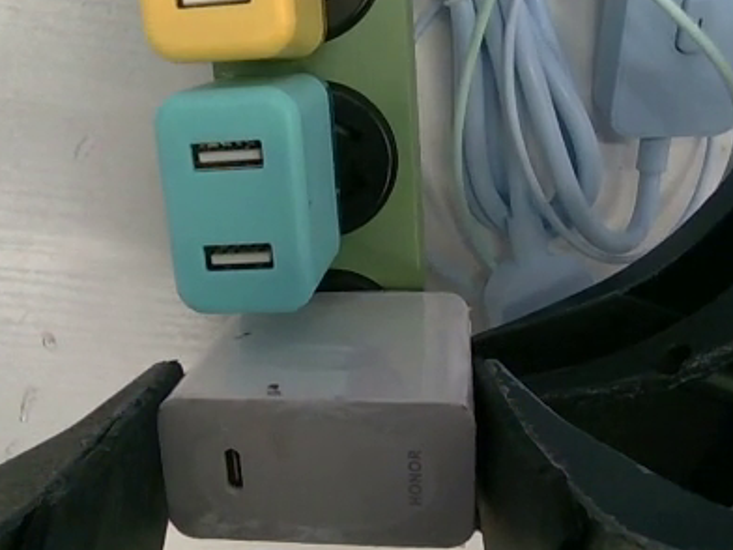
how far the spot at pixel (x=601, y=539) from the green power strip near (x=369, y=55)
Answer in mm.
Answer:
Approximately 119 mm.
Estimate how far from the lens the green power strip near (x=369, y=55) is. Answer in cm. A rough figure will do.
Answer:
Its depth is about 16 cm.
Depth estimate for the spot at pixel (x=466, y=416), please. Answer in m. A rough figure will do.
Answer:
Close to 0.12 m.
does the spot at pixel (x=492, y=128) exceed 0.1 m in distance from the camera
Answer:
Yes.
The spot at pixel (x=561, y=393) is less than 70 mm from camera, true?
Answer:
No.
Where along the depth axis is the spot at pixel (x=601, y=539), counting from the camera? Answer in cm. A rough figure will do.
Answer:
Approximately 7 cm.
